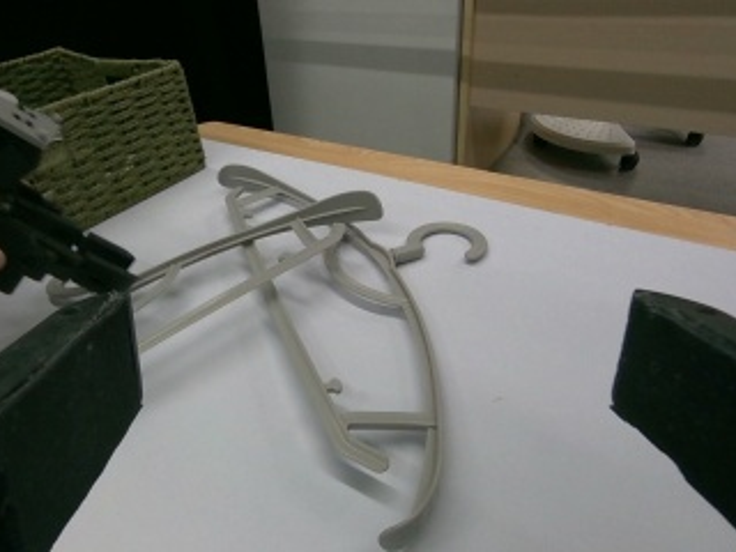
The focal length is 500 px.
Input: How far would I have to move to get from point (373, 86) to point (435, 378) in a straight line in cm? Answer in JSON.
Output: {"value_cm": 146}
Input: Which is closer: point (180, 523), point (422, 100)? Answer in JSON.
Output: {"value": "point (180, 523)"}
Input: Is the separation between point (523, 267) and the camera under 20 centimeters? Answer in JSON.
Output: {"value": false}
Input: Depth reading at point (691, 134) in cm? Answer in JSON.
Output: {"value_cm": 194}
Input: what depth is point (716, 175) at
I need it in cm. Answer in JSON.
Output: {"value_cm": 170}
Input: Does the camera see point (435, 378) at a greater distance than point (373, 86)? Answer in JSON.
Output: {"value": false}
